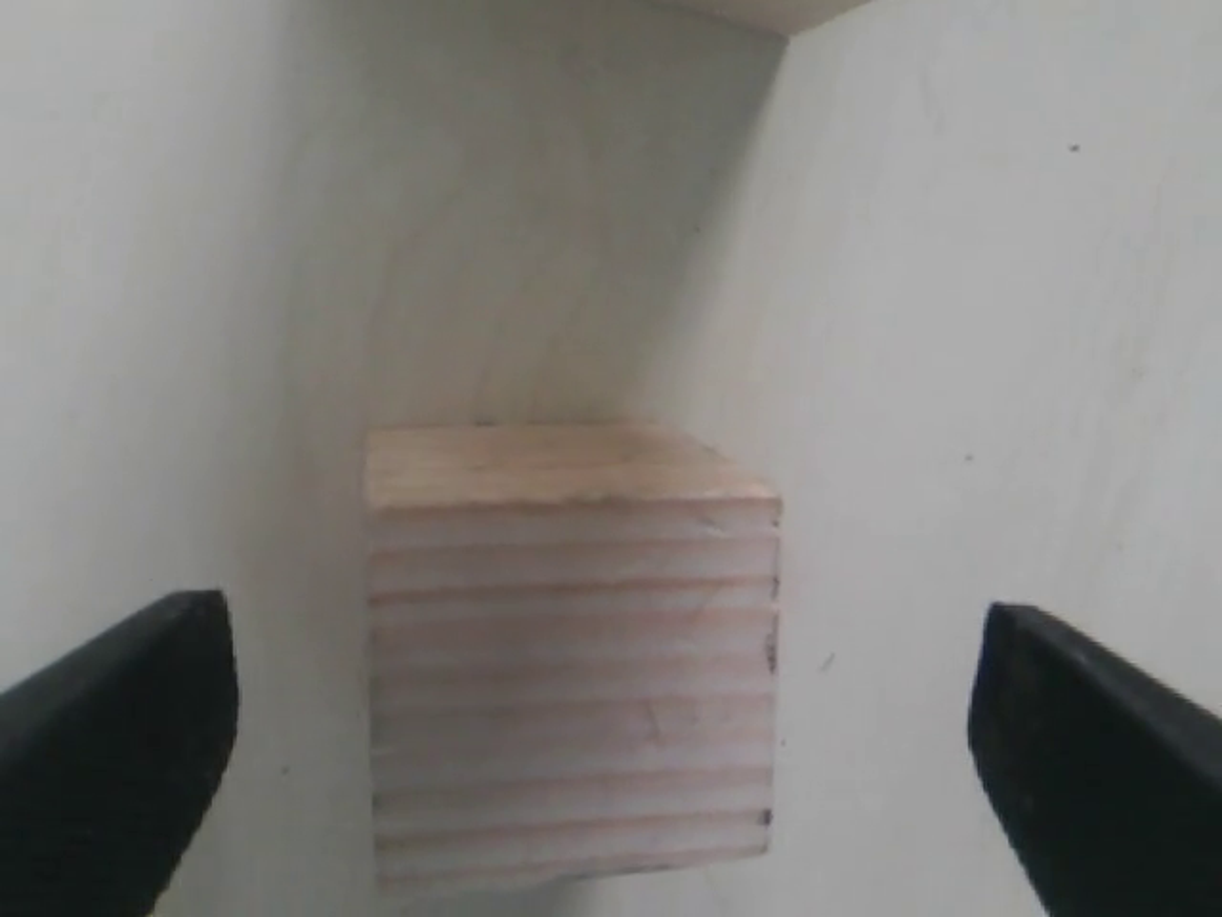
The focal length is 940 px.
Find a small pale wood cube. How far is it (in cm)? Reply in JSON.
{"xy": [575, 577], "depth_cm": 10.9}
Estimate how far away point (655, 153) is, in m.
0.154
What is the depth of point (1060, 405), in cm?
18.1
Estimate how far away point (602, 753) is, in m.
0.113
